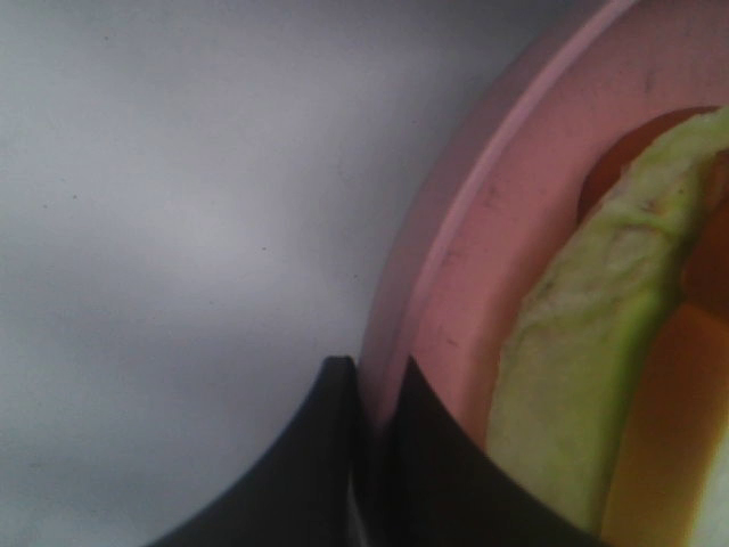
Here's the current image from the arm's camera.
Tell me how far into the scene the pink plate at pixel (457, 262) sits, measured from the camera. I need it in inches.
4.6in from the camera.

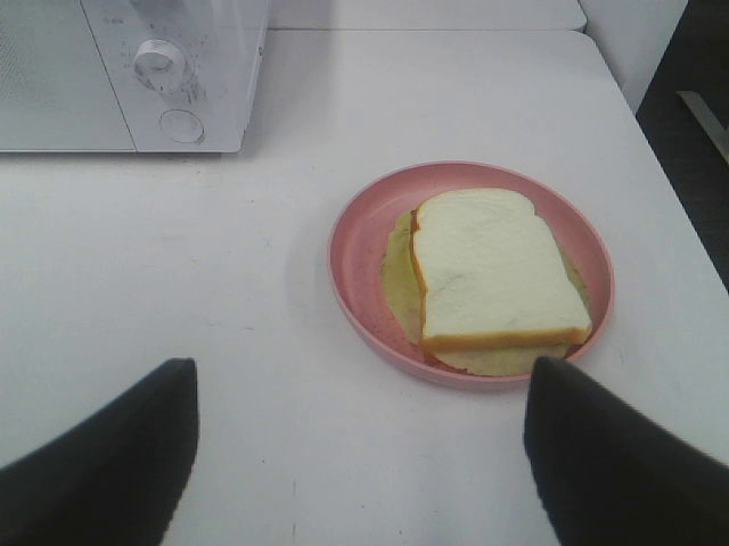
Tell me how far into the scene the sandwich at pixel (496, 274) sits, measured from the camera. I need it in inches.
15.0in from the camera.

